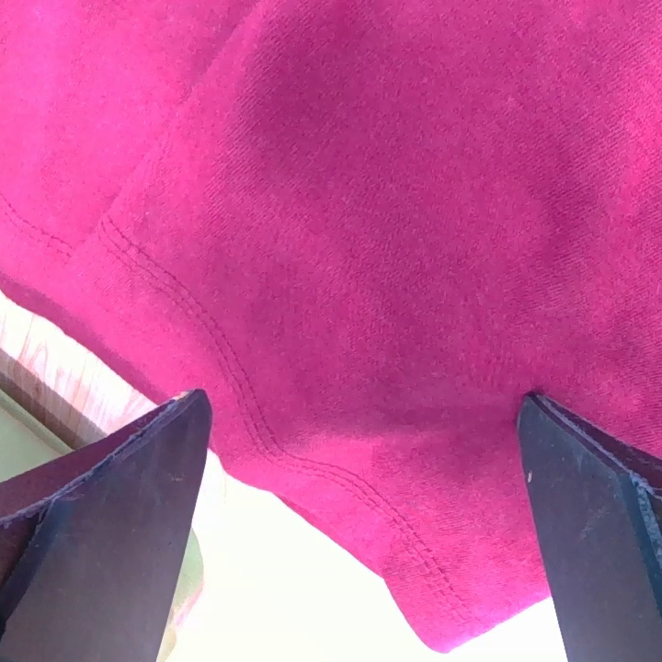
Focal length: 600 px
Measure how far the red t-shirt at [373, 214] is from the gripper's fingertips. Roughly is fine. roughly 49 millimeters
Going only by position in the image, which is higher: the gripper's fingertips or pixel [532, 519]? the gripper's fingertips
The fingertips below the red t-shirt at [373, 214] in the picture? yes
